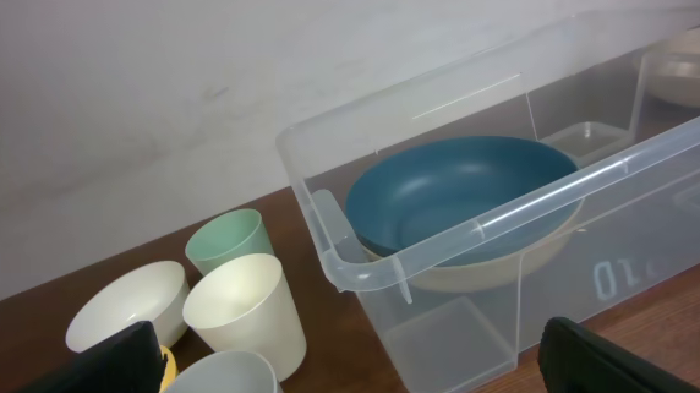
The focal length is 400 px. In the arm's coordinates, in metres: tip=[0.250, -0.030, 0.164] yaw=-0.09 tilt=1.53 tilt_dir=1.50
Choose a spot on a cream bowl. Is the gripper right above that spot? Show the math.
Cream bowl: pixel (499, 261)
Going straight down, the gripper lands: below the picture
Error right in the picture ≈ 0.058 m
Error up in the picture ≈ 0.103 m
Picture right, in the arm's axes = (cos(yaw), sin(yaw)) = (cos(-0.09), sin(-0.09)) = (0.996, -0.090)
Picture up, in the arm's axes = (-sin(yaw), cos(yaw)) = (0.090, 0.996)
Move = error right × picture right + error up × picture up = 0.058 × (0.996, -0.090) + 0.103 × (0.090, 0.996) = (0.067, 0.097) m
Goal = tip + move = (0.250, -0.030) + (0.067, 0.097) = (0.317, 0.067) m
Distance to move = √(0.067² + 0.097²) = 0.118 m
Lined up (within 0.02 m)? 0.118 ≥ 0.02, so no
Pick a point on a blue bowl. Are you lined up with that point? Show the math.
Blue bowl: pixel (464, 189)
Going straight down, the gripper lands: below the picture
Error right in the picture ≈ 0.076 m
Error up in the picture ≈ 0.309 m
Picture right, in the arm's axes = (cos(yaw), sin(yaw)) = (cos(-0.09), sin(-0.09)) = (0.996, -0.090)
Picture up, in the arm's axes = (-sin(yaw), cos(yaw)) = (0.090, 0.996)
Move = error right × picture right + error up × picture up = 0.076 × (0.996, -0.090) + 0.309 × (0.090, 0.996) = (0.104, 0.301) m
Goal = tip + move = (0.250, -0.030) + (0.104, 0.301) = (0.354, 0.271) m
Distance to move = √(0.104² + 0.301²) = 0.318 m
Lined up (within 0.02 m)? 0.318 ≥ 0.02, so no
